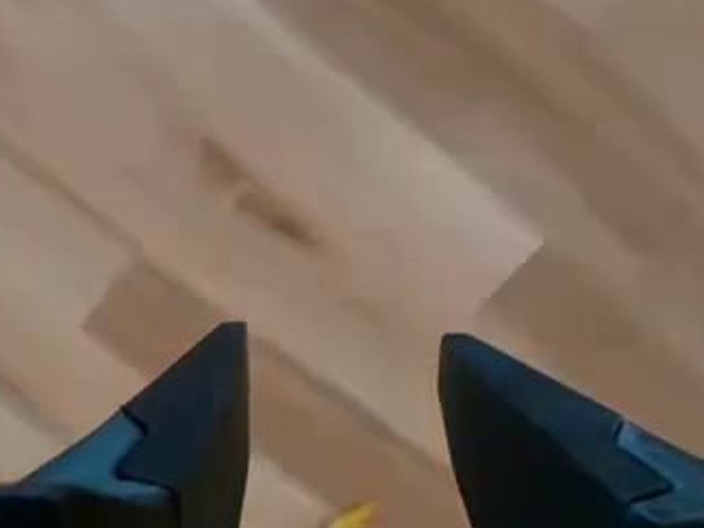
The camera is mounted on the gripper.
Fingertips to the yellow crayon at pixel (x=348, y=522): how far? ~191 millimetres
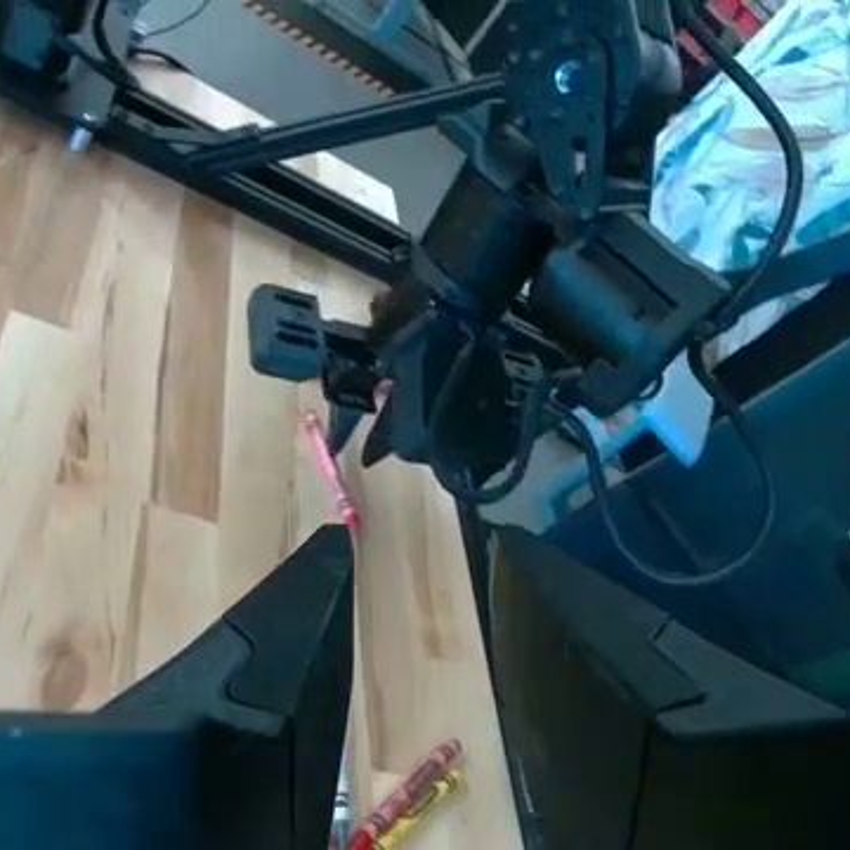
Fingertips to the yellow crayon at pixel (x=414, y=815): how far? ~312 millimetres
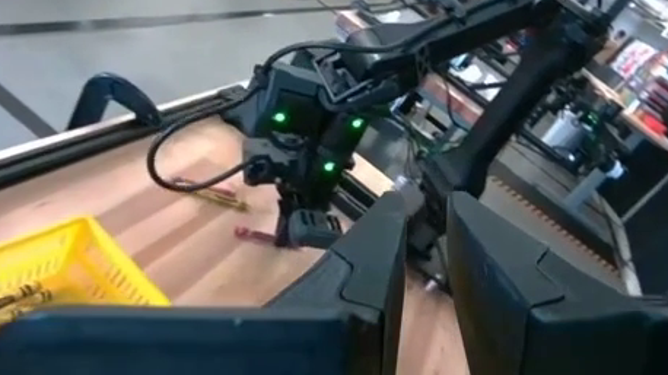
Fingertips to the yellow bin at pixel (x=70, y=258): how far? ~404 millimetres
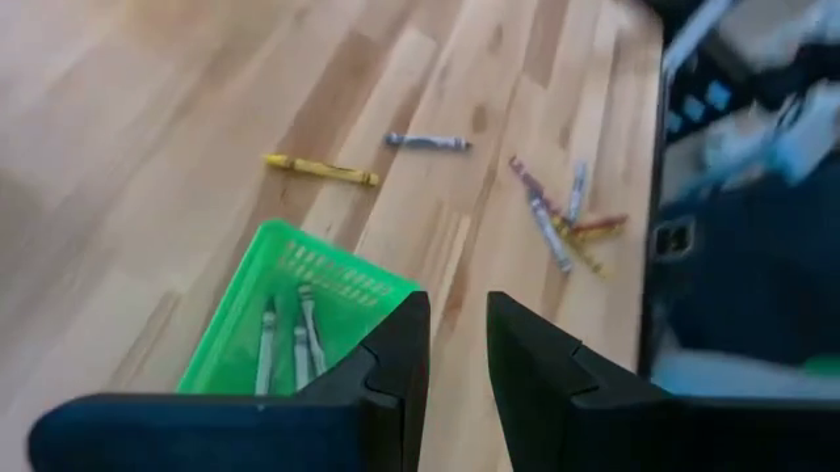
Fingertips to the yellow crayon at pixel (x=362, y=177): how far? ~258 millimetres
